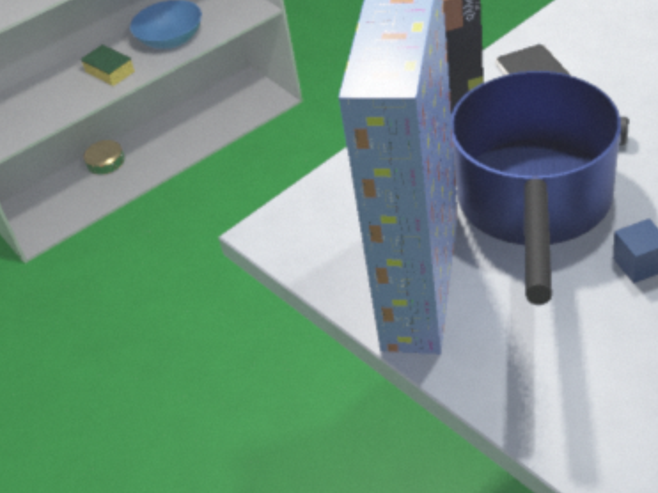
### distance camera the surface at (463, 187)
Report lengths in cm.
Approximately 105.9cm

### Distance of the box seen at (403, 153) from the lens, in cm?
Approximately 80.0cm

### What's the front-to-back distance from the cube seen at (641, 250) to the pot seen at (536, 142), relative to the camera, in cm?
Approximately 17.9cm

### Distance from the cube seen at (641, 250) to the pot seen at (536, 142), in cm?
Approximately 22.4cm

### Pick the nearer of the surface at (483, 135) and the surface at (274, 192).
The surface at (483, 135)

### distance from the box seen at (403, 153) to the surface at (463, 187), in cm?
Approximately 27.2cm

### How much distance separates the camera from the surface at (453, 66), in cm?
Approximately 112.3cm

